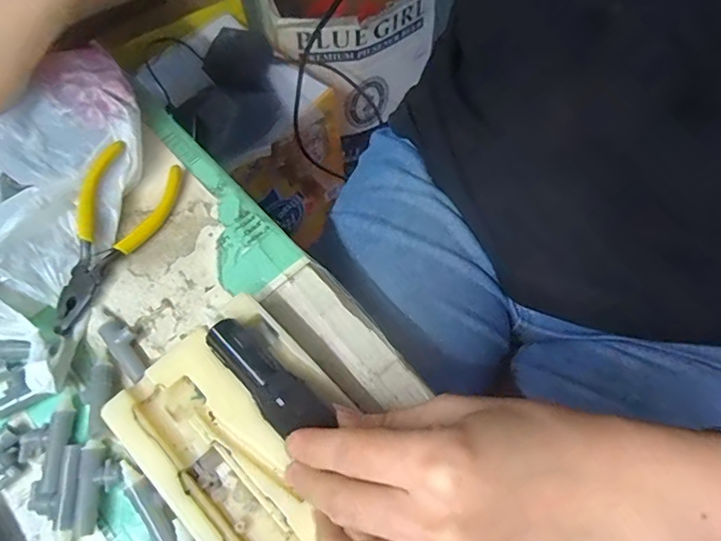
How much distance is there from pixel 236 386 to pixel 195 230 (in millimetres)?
106

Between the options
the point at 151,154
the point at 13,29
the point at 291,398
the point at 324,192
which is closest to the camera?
the point at 291,398

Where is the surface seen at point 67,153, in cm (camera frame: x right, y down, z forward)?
(-17.0, -6.8, 28.8)

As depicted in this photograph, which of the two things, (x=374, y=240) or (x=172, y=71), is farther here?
(x=172, y=71)

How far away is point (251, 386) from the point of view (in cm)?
22.7

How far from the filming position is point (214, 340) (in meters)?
0.240

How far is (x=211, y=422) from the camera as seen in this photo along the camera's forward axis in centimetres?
23.5

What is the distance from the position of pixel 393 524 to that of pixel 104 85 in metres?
0.293

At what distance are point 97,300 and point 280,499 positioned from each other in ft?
0.497

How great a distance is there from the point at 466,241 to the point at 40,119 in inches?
10.89

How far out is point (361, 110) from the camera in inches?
36.93

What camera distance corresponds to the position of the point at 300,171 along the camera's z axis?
76.0cm

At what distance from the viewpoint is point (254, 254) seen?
29.1 cm

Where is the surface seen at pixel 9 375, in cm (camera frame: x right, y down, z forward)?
(-18.3, 5.5, 25.9)

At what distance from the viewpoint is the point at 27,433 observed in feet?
0.802

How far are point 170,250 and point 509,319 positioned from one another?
24.5 cm

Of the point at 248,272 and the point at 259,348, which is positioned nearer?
the point at 259,348

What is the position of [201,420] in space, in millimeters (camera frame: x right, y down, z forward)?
(-75, 71, 235)

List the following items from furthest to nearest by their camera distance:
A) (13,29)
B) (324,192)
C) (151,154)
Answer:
1. (324,192)
2. (151,154)
3. (13,29)

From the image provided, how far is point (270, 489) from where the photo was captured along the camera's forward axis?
0.223 m

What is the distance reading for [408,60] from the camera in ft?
2.971

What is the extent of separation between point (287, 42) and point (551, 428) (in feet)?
2.481

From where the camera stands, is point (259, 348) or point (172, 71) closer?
point (259, 348)
